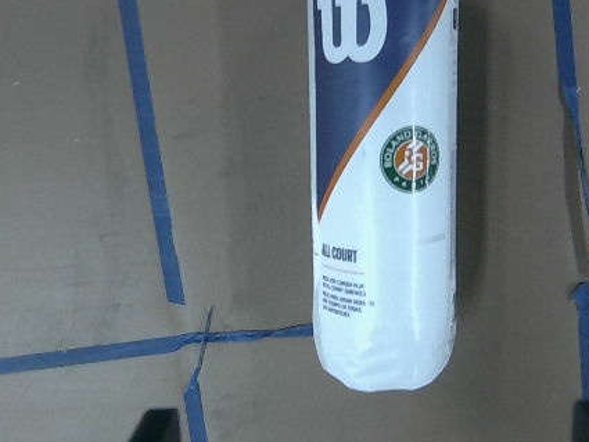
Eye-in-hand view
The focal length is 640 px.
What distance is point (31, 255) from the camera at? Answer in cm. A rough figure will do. 38
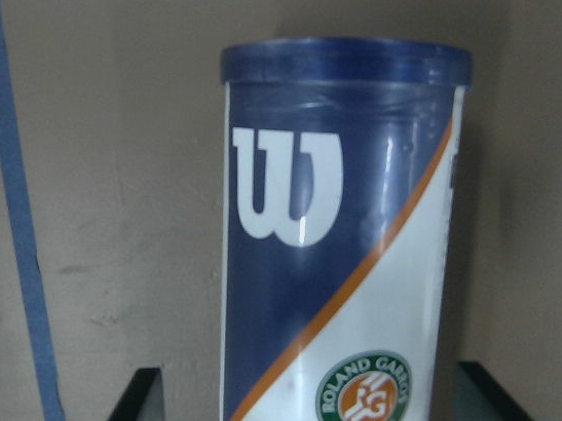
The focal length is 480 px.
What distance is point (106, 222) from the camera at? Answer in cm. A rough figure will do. 20
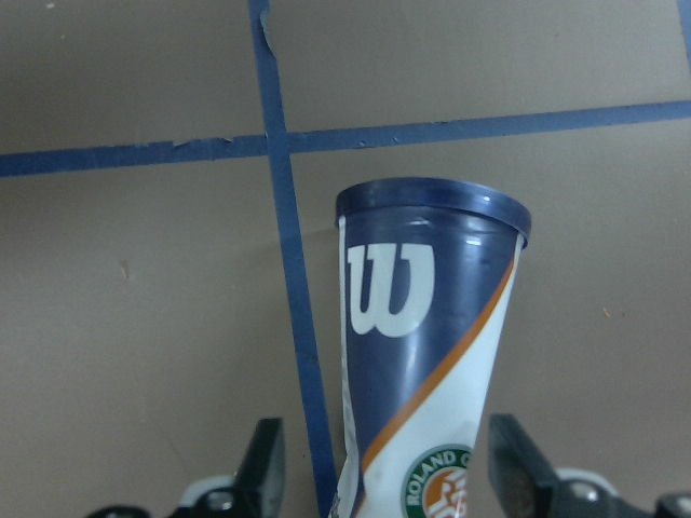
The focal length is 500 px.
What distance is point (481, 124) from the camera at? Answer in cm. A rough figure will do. 25
